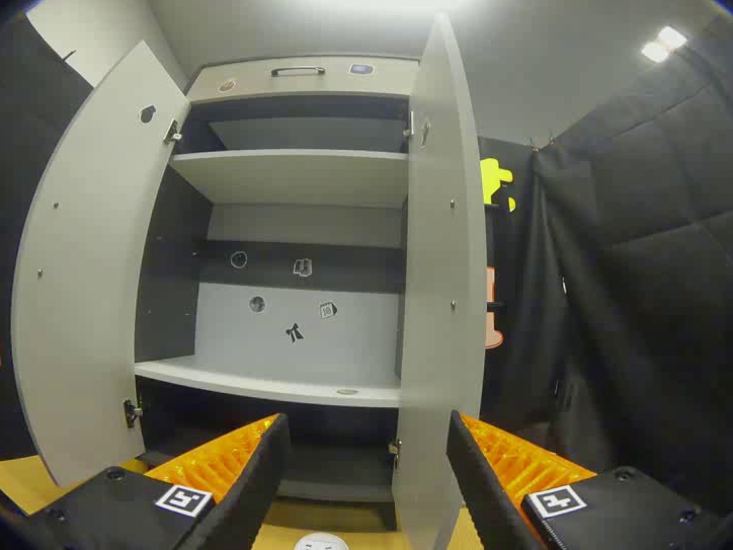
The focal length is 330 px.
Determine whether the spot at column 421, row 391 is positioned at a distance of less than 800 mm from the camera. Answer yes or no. yes
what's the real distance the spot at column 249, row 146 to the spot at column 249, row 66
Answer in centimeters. 24.2
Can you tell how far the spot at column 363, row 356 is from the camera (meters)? 0.723
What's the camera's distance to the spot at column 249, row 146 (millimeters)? 727
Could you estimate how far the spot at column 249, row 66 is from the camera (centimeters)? 55.0
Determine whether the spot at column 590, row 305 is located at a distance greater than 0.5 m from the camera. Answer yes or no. yes
